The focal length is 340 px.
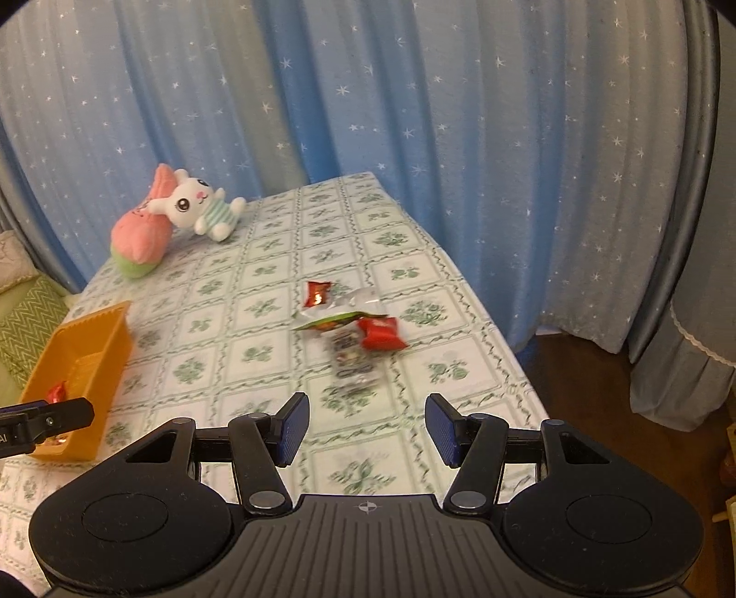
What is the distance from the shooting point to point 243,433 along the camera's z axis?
3.28 inches

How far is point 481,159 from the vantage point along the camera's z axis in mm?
786

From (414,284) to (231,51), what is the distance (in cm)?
70.3

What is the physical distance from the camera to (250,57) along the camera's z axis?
57.6 centimetres

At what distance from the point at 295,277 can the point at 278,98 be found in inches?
19.20

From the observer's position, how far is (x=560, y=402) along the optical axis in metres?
1.07

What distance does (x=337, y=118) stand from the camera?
29.91 inches

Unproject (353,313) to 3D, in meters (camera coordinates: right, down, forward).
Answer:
(-0.015, -0.006, 0.396)

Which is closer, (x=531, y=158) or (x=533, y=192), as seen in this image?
(x=531, y=158)

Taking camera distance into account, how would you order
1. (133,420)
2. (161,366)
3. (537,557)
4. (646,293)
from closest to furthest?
1. (537,557)
2. (133,420)
3. (161,366)
4. (646,293)

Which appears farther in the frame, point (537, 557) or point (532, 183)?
point (532, 183)

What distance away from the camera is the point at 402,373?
0.34 meters

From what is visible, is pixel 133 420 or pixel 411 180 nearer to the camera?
pixel 133 420

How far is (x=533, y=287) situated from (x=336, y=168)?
2.391ft

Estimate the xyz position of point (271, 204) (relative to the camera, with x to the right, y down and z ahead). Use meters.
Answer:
(-0.225, -0.269, 0.760)

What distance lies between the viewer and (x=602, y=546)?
37 mm

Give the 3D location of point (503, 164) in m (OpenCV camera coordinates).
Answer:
(0.349, -0.392, 0.764)

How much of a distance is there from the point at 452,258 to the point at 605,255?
0.55 meters

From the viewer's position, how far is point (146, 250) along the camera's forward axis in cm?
55.1

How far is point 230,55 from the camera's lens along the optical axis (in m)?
0.58

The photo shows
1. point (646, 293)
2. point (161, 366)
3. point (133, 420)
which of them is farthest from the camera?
point (646, 293)

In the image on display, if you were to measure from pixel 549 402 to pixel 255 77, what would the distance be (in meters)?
1.33

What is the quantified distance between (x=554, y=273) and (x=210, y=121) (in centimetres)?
119.2
